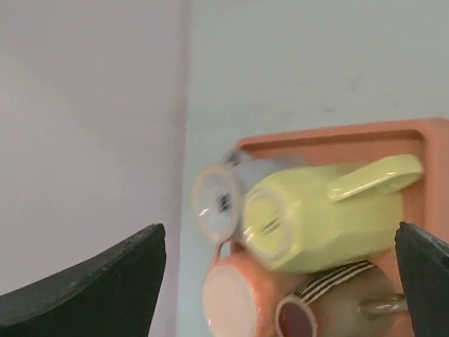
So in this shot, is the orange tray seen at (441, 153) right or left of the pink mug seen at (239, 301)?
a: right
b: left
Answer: a
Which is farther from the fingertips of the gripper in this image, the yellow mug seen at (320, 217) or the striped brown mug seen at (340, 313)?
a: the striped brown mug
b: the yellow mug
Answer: a
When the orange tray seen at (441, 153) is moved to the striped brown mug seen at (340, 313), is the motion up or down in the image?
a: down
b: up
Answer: a
